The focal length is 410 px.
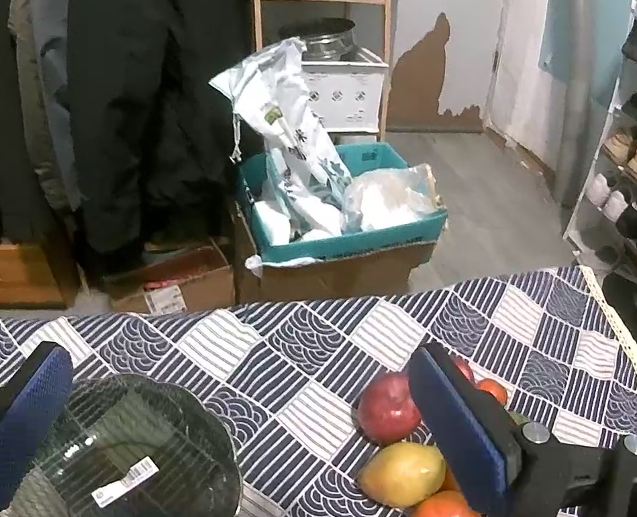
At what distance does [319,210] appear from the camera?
71.8 cm

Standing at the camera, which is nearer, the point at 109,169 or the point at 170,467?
the point at 170,467

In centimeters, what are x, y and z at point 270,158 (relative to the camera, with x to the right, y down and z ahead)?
(-7.8, -16.4, 66.1)

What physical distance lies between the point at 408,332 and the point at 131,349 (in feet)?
1.104

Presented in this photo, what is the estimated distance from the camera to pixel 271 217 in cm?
73.0

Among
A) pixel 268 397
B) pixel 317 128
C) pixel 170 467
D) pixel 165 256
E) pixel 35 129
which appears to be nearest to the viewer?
pixel 170 467

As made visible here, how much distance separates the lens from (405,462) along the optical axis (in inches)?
13.05

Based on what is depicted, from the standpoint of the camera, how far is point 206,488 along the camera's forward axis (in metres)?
0.334

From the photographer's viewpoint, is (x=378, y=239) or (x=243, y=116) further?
(x=378, y=239)

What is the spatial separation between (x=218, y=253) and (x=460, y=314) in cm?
54.7

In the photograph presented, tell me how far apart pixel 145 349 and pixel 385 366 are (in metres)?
0.282

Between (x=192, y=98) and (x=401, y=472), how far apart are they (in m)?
0.599

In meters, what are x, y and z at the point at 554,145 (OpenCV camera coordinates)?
(1.110, -0.475, 1.618)

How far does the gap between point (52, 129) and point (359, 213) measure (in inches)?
20.98

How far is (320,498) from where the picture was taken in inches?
13.48

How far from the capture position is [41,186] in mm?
577

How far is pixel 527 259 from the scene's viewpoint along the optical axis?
1250 millimetres

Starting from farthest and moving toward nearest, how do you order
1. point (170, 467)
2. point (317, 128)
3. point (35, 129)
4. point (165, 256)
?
point (165, 256), point (317, 128), point (35, 129), point (170, 467)

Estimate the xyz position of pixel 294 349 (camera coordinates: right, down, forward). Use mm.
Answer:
(-26, 104, 468)

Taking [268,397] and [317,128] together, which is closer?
[268,397]

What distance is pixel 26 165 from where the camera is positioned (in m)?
0.543

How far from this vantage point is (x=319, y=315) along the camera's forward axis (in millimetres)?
501

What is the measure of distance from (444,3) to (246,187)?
55.84 inches
